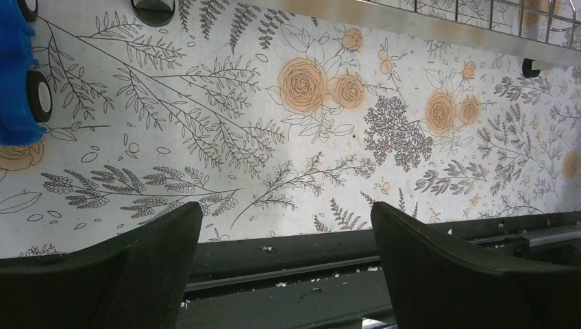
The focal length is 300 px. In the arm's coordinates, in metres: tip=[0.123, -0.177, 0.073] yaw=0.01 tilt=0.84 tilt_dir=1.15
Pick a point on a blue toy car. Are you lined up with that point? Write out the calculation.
Blue toy car: pixel (25, 90)
Going straight down, the gripper lands at: (249, 182)
Error right in the picture ≈ -0.110 m
Error up in the picture ≈ 0.054 m
Picture right, in the arm's axes = (cos(yaw), sin(yaw)) = (cos(0.01), sin(0.01)) = (1.000, 0.010)
Picture up, in the arm's axes = (-sin(yaw), cos(yaw)) = (-0.010, 1.000)
Move = error right × picture right + error up × picture up = -0.110 × (1.000, 0.010) + 0.054 × (-0.010, 1.000) = (-0.111, 0.053) m
Target = tip + move = (0.123, -0.177) + (-0.111, 0.053) = (0.012, -0.124) m
Length of the move = √((-0.111)² + 0.053²) = 0.123 m
Lined up (within 0.02 m)? 0.123 ≥ 0.02, so no
